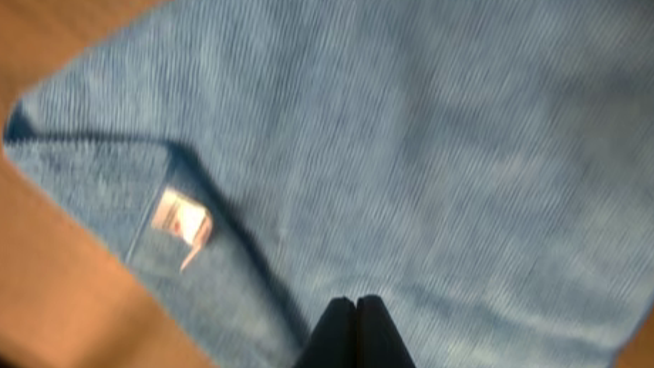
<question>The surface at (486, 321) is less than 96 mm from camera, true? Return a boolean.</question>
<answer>false</answer>
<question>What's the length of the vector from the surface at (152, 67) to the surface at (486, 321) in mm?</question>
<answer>approx. 195 mm</answer>
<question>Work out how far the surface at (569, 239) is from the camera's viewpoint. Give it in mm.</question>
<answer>approx. 197 mm</answer>
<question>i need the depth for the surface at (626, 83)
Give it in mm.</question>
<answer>approx. 173 mm</answer>
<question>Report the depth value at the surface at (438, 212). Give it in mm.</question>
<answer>approx. 207 mm</answer>
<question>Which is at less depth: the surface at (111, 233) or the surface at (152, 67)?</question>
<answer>the surface at (152, 67)</answer>
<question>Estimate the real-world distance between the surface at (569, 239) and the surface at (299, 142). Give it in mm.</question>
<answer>approx. 127 mm</answer>
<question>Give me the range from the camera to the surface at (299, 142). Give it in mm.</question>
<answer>approx. 208 mm</answer>
